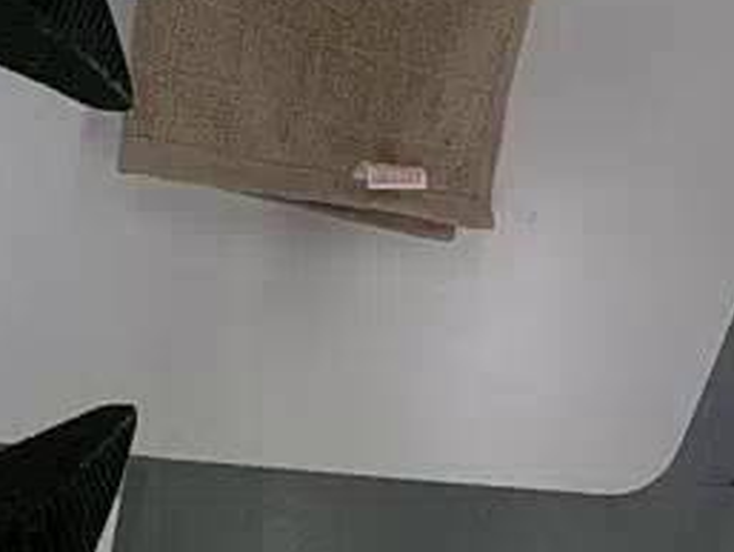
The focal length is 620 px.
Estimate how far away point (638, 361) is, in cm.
37.0
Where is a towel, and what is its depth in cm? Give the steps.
Pixel: (329, 24)
Opposite edges: (137, 16), (512, 79)
Span in the image = sqrt((512 - 137)^2 + (79 - 16)^2) = 380 px
Actual span: about 16.7 cm
Depth = focal length * actual span / span in the image = 620 * 16.7 / 380 = 27.2 cm
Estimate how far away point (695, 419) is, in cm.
154.9
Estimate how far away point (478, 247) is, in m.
0.319
